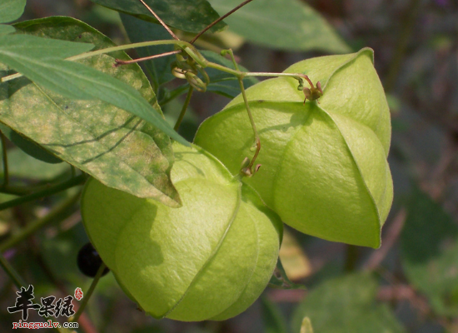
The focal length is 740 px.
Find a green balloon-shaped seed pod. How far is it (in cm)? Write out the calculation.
Position in the image: (187, 241)
Endpoints: (84, 223), (277, 256)
Apparent span = √((277 − 84)² + (256 − 223)²) = 196 px
Real span ≈ 2.9 cm
Depth = focal length × real span ÷ apparent span = 740 × 2.9 ÷ 196 = 10.9 cm
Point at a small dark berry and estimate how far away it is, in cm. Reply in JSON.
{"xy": [90, 260], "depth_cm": 13.6}
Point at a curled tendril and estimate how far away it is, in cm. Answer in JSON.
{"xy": [190, 72], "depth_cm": 11.5}
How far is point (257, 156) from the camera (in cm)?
11.2
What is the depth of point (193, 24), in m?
0.121
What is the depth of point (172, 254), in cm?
10.4
